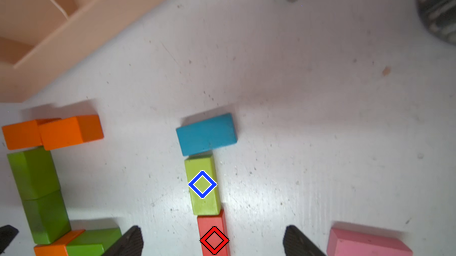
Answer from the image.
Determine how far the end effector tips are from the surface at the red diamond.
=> ~11.1 cm
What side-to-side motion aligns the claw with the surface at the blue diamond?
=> left 1.6 cm
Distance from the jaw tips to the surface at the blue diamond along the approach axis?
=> ~8.1 cm
